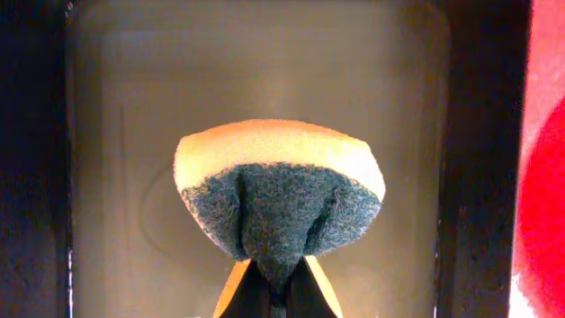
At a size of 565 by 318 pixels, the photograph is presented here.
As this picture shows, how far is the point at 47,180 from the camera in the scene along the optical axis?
0.415ft

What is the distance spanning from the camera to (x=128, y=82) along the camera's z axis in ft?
0.448

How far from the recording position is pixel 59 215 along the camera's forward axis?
13.3 centimetres

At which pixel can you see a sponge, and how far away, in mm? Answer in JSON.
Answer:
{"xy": [280, 181], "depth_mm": 68}

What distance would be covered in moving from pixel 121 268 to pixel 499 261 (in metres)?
0.163

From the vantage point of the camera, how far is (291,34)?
136 millimetres

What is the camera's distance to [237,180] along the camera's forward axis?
0.068m

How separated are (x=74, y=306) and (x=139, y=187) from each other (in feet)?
0.222

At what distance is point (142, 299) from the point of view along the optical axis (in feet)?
0.467

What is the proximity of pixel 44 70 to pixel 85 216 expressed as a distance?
0.223 ft

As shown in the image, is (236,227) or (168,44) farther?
(168,44)

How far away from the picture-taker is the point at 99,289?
0.465ft

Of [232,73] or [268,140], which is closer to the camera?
[268,140]

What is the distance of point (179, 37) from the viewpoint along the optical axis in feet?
0.446

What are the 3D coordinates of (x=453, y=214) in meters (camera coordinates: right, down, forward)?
(0.077, 0.025, 0.130)

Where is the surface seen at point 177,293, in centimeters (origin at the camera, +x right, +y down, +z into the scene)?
(-5.2, 6.6, 14.2)

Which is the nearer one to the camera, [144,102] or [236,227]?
[236,227]

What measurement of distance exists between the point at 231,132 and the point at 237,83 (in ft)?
0.242
